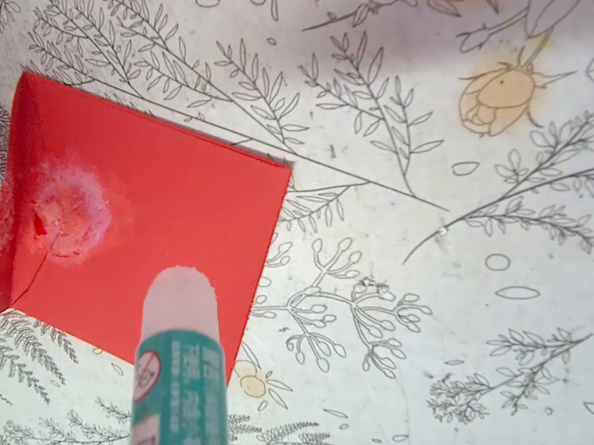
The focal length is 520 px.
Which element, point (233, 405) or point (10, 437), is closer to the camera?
point (233, 405)

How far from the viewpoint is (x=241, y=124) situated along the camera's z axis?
0.168m

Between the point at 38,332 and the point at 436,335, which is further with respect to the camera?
the point at 38,332

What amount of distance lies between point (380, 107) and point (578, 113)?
0.154 feet

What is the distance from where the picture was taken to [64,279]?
0.204 meters

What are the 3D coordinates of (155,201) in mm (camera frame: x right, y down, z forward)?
(-52, -7, 183)

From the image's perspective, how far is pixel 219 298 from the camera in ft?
0.635

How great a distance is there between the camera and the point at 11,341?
226 mm

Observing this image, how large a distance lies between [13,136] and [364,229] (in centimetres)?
13.2

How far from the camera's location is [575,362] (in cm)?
17.6

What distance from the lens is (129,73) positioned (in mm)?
168

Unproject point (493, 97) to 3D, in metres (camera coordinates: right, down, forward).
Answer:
(0.049, -0.031, 0.153)

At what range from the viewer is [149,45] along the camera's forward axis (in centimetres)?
16.3

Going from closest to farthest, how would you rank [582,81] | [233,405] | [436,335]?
[582,81] → [436,335] → [233,405]

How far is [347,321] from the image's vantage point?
0.186m

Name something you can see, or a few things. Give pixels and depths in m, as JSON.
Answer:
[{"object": "glue stick", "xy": [178, 429], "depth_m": 0.084}]

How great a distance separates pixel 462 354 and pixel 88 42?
15.5cm

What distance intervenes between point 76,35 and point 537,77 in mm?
137
